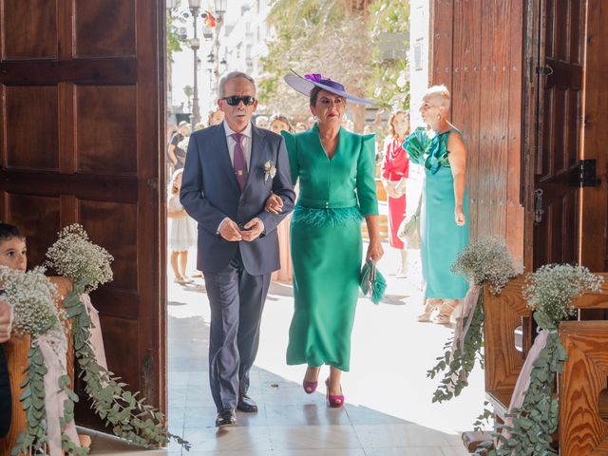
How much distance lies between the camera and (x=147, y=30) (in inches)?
206

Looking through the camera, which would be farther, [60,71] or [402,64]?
[402,64]

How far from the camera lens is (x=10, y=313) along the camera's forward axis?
11.4ft

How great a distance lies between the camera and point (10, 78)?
5680mm

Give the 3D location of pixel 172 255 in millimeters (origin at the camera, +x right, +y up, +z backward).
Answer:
(-1608, -331, -12164)

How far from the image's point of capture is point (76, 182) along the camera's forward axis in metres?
5.56

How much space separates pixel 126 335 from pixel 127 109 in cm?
124

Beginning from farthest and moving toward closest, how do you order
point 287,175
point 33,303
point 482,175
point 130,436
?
point 482,175 > point 287,175 > point 130,436 > point 33,303

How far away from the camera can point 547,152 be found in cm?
548

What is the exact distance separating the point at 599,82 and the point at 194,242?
6.57 meters

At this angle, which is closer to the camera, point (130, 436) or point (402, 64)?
point (130, 436)

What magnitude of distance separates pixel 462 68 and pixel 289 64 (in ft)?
93.5

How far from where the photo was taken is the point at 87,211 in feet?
18.2

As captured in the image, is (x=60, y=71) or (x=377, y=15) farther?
(x=377, y=15)

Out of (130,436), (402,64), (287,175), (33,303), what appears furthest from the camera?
(402,64)

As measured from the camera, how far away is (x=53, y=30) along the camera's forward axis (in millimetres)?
5527

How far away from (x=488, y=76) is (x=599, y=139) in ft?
10.0

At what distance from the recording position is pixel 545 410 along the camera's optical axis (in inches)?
154

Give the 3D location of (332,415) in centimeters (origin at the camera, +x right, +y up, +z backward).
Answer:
(18, -117, -620)

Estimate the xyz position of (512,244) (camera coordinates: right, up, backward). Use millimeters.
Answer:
(1733, -138, -8273)

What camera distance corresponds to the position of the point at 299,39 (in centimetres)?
3650

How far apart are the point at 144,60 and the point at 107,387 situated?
1710 millimetres

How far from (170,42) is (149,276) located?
24902mm
